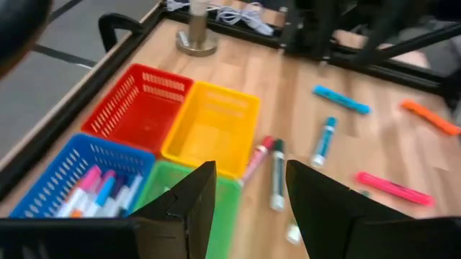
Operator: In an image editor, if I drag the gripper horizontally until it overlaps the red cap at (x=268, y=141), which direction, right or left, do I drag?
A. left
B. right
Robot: B
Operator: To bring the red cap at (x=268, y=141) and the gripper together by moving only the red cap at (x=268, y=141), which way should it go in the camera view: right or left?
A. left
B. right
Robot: A
